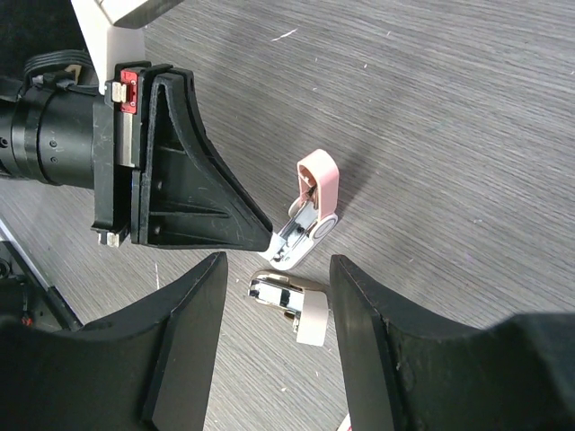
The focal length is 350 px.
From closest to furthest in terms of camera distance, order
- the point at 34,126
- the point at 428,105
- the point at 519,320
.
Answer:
the point at 519,320, the point at 34,126, the point at 428,105

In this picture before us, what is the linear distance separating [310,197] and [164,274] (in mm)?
183

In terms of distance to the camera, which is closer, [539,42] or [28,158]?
[28,158]

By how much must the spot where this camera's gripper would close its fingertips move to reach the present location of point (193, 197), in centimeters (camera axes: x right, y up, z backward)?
(-5.2, 3.2, -6.5)

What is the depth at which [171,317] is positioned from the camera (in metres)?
0.081

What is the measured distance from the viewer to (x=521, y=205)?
0.211 m

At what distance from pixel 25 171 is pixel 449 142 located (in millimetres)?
258

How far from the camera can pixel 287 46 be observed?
0.983 ft

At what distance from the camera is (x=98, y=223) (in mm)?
195

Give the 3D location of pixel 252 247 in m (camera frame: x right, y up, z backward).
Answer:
(-0.020, -0.018, -0.235)

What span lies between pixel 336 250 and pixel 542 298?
129 mm

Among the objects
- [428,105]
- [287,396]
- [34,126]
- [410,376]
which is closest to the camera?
[410,376]

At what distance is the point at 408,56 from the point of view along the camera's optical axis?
250 millimetres

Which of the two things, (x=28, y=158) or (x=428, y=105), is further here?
(x=428, y=105)

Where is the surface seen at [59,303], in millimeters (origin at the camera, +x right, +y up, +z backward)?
(-274, -104, -430)

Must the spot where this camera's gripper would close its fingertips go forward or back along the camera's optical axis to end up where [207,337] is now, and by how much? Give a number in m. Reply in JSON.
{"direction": "back", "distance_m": 0.035}

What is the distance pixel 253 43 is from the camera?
0.317 metres

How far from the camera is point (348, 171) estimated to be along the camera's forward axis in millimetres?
265

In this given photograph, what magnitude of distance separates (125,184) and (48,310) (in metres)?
0.326

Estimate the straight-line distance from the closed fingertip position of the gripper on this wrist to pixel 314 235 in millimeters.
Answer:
107

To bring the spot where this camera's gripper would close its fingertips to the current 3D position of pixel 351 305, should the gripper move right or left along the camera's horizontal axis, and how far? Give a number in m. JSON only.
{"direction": "right", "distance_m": 0.022}

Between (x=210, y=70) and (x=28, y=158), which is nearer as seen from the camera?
(x=28, y=158)

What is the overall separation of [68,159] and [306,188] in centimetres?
14.2

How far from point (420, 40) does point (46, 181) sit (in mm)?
259

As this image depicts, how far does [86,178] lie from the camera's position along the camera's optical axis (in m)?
0.196

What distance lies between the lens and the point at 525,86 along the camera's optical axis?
214 millimetres

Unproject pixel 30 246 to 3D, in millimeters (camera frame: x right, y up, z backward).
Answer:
(-343, -37, -475)
